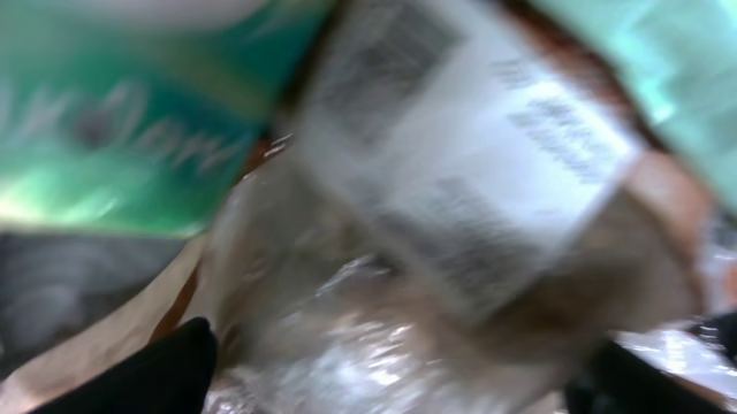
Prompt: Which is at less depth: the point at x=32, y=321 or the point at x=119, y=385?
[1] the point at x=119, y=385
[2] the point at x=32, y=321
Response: 1

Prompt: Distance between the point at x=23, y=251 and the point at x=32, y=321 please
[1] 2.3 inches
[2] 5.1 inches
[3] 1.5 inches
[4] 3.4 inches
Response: 3

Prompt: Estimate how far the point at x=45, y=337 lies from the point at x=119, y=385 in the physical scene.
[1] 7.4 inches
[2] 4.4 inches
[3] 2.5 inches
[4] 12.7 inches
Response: 2

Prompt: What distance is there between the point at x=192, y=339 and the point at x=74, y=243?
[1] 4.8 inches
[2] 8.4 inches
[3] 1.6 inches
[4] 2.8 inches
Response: 4

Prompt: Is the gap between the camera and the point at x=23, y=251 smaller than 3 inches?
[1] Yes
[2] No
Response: 2

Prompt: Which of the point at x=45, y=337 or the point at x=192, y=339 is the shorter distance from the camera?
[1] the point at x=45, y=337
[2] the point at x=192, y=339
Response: 2

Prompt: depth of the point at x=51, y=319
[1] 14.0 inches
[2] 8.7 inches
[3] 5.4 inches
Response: 3

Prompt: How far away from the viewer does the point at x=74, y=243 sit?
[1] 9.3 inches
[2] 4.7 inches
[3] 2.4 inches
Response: 2

